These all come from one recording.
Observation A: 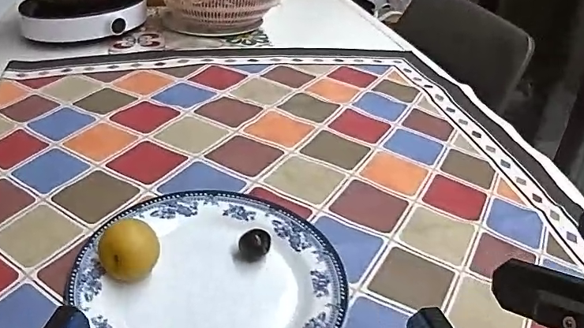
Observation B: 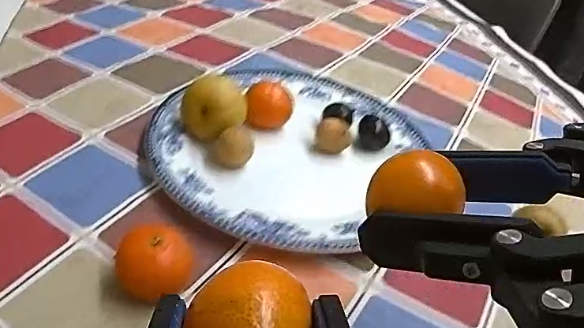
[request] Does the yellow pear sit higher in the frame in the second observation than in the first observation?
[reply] Yes.
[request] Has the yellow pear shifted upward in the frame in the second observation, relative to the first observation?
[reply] Yes.
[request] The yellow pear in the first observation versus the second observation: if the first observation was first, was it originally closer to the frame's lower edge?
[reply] Yes.
